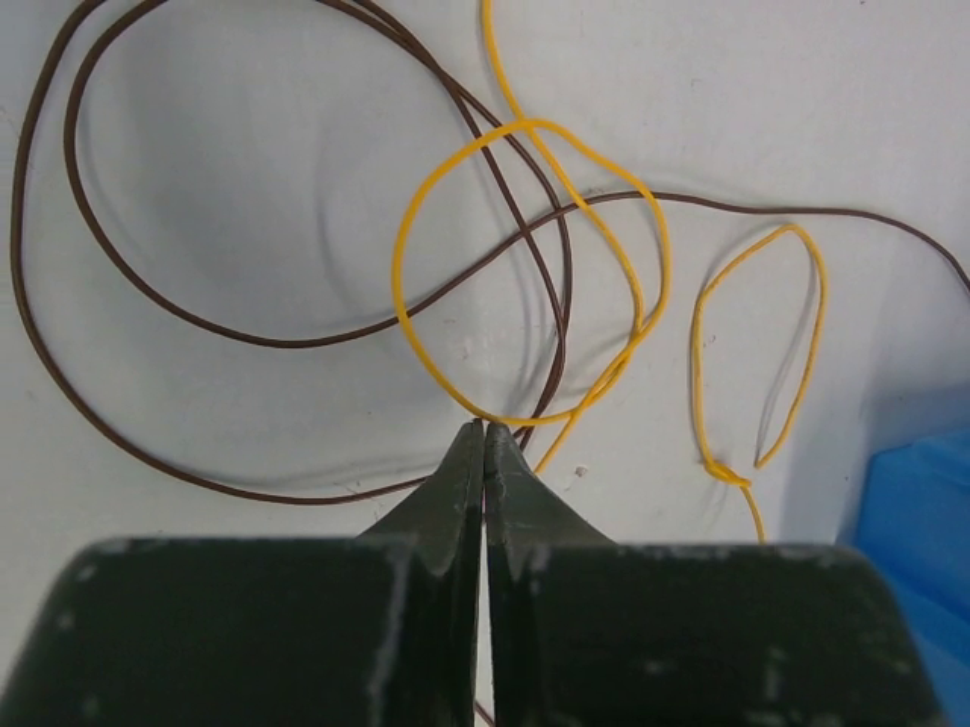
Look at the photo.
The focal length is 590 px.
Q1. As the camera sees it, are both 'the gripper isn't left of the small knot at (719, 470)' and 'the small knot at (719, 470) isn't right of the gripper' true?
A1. no

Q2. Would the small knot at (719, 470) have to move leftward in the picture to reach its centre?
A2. yes

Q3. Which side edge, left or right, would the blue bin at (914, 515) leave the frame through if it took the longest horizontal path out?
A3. left

